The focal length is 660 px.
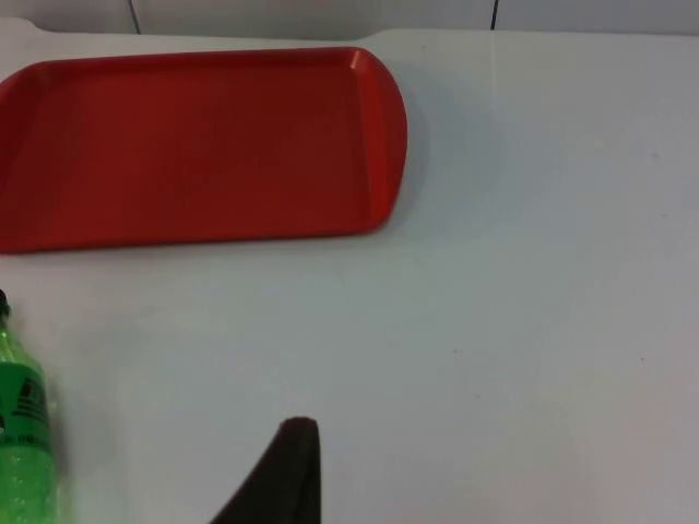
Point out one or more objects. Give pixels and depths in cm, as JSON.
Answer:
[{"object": "bottle", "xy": [21, 425], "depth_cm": 37.3}, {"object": "tray", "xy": [196, 141], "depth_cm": 60.9}]

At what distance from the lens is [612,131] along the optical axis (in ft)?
1.98

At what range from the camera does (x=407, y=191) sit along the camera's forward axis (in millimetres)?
563

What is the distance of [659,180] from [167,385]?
427 millimetres

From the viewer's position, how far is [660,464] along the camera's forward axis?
0.41m

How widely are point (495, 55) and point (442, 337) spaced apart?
14.19 inches

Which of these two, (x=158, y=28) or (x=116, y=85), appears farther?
(x=158, y=28)

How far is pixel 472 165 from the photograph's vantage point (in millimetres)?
582

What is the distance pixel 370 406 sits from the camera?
43.5cm

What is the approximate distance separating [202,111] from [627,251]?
0.40 m

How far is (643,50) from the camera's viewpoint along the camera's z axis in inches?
26.97

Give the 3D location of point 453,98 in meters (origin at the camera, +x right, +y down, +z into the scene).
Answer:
(0.101, -0.176, 0.643)

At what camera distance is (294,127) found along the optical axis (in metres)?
0.62

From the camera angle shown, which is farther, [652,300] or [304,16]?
[304,16]

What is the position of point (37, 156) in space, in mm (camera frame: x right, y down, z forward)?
(-277, -111, 599)

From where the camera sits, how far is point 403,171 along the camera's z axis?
1.900 feet

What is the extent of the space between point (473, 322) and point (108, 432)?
256 millimetres

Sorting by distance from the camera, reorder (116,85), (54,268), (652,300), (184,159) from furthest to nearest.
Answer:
(116,85)
(184,159)
(54,268)
(652,300)
